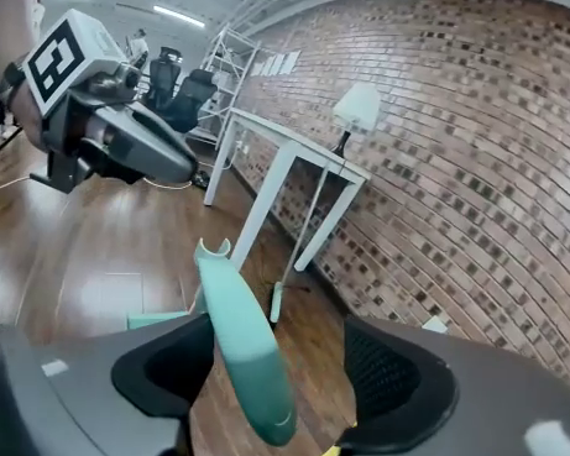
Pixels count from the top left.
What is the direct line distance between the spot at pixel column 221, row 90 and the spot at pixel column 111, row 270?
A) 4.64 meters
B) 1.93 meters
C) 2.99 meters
C
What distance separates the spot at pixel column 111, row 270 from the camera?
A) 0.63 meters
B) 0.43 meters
A
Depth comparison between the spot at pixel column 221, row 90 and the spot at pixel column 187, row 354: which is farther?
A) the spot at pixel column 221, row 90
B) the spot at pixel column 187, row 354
A
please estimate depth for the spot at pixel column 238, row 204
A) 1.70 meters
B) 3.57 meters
A
